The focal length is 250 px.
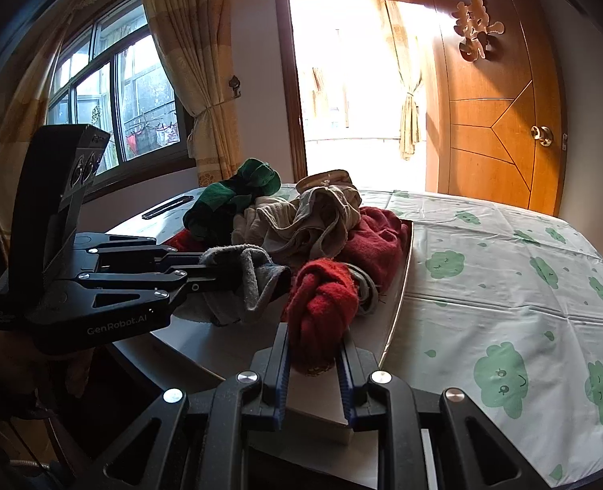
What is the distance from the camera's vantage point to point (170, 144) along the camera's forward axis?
4.351ft

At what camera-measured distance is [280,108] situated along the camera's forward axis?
114.6 centimetres

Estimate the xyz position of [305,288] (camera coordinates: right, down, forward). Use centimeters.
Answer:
(0.2, 1.9, 10.6)

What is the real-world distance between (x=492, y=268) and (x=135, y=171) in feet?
5.996

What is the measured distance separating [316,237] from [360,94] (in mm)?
2794

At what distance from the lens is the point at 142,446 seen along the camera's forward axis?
1.66 inches

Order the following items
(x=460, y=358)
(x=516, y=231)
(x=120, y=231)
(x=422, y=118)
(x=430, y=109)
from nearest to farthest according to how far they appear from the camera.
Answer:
(x=460, y=358) → (x=516, y=231) → (x=120, y=231) → (x=430, y=109) → (x=422, y=118)

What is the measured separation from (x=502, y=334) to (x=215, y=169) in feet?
4.273

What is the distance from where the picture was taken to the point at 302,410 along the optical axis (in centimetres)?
9.5

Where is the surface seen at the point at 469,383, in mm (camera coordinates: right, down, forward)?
(106, 84, 110)

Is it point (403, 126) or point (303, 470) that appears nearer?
point (303, 470)

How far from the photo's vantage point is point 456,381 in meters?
0.114

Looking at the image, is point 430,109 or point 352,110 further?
point 352,110

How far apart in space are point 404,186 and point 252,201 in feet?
9.367

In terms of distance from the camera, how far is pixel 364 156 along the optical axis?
8.728ft

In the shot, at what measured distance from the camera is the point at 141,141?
4.321 feet

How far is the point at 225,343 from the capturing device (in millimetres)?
151

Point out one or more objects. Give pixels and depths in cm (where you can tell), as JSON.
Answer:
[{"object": "red roll", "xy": [324, 303], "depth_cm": 10.0}, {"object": "wooden door", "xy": [504, 110]}]
